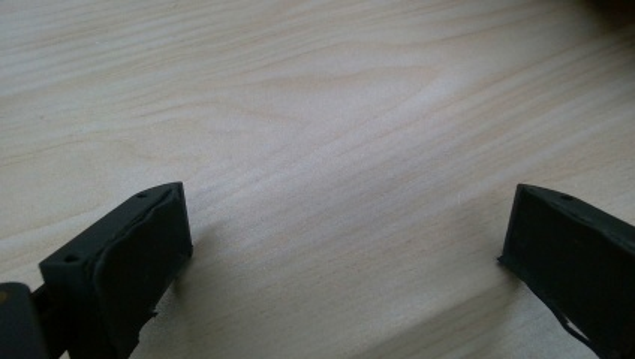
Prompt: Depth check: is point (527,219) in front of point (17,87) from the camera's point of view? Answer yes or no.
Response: yes

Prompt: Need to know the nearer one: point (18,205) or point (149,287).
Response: Point (149,287) is in front.

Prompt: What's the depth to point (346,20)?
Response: About 14.0cm from the camera.

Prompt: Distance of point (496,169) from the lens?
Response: Approximately 10.8cm.

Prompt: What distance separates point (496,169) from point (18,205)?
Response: Straight line: 15.7cm.

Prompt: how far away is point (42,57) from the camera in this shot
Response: Roughly 13.3cm.

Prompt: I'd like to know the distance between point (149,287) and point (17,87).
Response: Just about 11.5cm.

